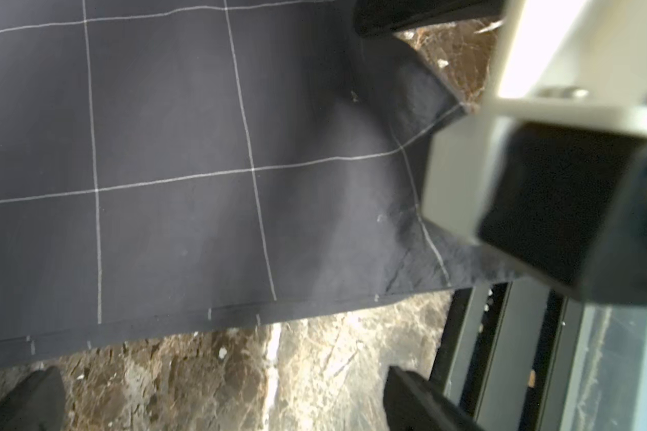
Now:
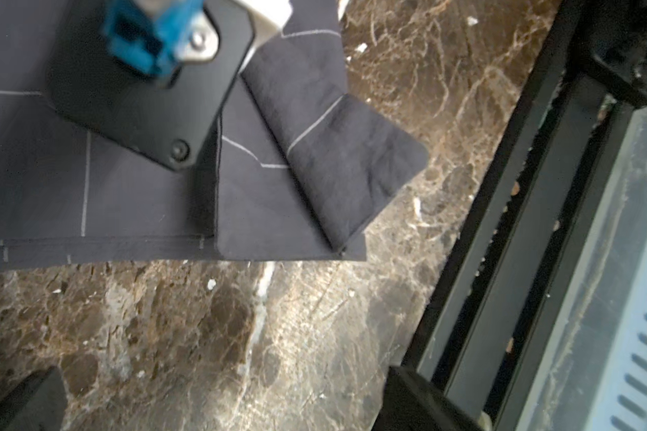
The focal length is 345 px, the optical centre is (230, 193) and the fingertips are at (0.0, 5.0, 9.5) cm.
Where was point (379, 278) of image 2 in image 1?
[385, 327]
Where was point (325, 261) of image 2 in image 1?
[329, 315]
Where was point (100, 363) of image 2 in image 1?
out of view
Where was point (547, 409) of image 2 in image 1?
out of view
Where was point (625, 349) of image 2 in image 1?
out of view
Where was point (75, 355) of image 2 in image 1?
out of view
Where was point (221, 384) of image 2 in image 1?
out of view
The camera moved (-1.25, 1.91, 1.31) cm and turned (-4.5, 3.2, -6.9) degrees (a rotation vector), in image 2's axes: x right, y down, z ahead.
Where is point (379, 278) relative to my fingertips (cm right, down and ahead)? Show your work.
In image 1: (385, 327)
Lens distortion: small
Corrected for the turn = (385, 327) rotated by (4.5, -3.2, 6.9) degrees = (344, 310)
Parallax in x = 344 - 379 = -35 px
Pixels from centre = 344 - 230 = 114 px
Depth = (focal length × move right - pixels from centre × move ahead) / parallax = (345 × (-1.25) - 114 × 1.31) / (-35) = (-431.25 - 149.34) / (-35) = -580.59 / (-35) = 16.6 cm
Right of the camera ≈ 7.2 cm
Down from the camera ≈ 3.9 cm
Offset = (right, down, depth) - fingertips = (7.2, 3.9, 16.6) - (0.0, 5.0, 9.5) = (7.2, -1.1, 7.1) cm
Between the fingers? no
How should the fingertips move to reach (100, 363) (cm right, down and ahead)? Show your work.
In image 1: out of view, so can't triangulate
Depth by eye ≈ 15.2 cm
Right of the camera ≈ -5.7 cm
Down from the camera ≈ 7.0 cm
Offset = (right, down, depth) - fingertips = (-5.7, 7.0, 15.2) - (0.0, 5.0, 9.5) = (-5.7, 2.0, 5.7) cm
Between the fingers? no
